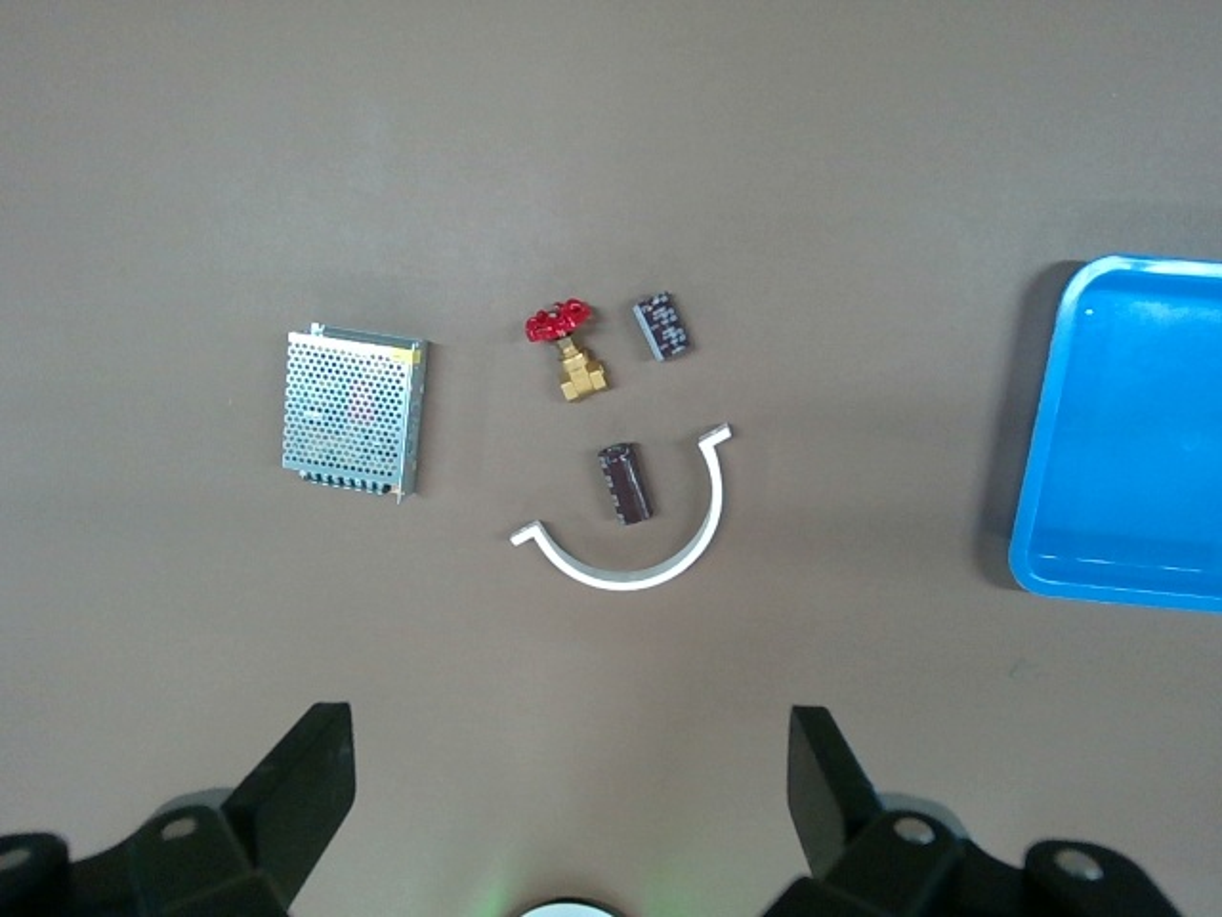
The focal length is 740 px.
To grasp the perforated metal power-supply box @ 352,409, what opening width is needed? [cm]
Probably around 10.7 cm.
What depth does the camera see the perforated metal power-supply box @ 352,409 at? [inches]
I'd estimate 22.9 in.
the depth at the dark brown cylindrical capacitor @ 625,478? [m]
It's about 0.594 m away.
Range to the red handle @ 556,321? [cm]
55.6 cm from the camera.
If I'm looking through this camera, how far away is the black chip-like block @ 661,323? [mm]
I'd estimate 564 mm.
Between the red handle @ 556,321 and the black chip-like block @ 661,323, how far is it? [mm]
About 80 mm, straight-line.
